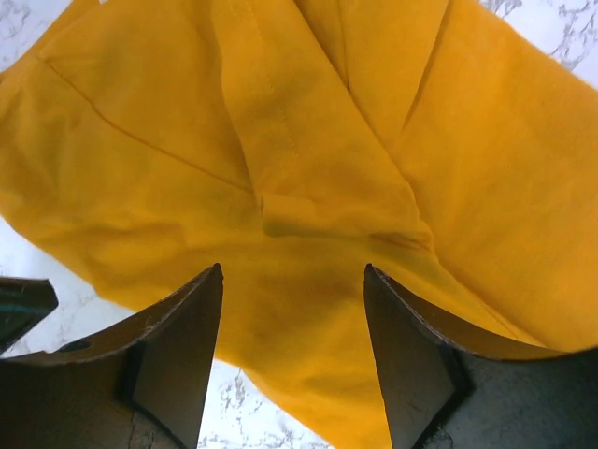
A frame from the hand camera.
How far does the camera sit from the yellow cloth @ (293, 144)? No need to be exact.
Approx. 0.14m

